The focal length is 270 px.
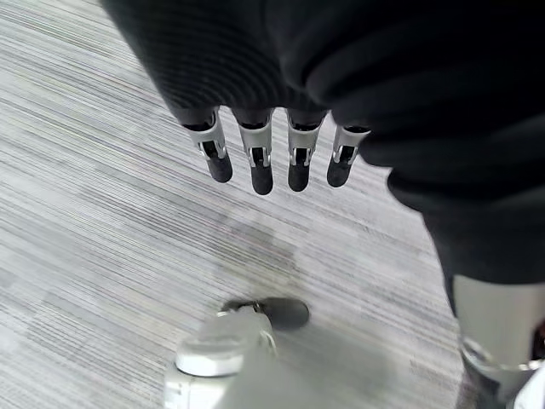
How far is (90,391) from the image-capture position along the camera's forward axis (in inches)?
19.21

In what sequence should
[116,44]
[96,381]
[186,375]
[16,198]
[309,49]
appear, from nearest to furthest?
[309,49] → [186,375] → [96,381] → [16,198] → [116,44]

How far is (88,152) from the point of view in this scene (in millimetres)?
569

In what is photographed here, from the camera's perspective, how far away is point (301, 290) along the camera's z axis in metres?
0.525

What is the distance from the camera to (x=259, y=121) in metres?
0.121

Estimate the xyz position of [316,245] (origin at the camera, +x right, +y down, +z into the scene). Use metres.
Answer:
(0.077, 0.053, 0.542)

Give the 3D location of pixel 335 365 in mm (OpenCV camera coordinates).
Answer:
(108, 273, 503)

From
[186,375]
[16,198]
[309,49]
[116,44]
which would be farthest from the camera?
[116,44]

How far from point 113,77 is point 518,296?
766 millimetres

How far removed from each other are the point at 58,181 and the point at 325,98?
2.234 feet

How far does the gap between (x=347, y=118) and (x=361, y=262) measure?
19.89 inches

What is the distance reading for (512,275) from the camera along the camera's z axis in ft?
0.200

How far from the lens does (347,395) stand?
0.494 m

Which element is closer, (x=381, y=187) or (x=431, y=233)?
(x=431, y=233)

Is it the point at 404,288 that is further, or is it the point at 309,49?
the point at 404,288

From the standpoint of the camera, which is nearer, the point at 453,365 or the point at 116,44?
the point at 453,365

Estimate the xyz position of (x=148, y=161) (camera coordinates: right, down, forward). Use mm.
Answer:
(-276, -124, 568)

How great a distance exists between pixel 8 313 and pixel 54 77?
51.0cm

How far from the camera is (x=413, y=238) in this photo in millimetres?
548

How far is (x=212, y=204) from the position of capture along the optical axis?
1.820ft

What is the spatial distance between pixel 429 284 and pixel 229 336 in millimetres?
422

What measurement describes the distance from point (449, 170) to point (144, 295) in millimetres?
570

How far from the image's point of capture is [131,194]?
1.821ft
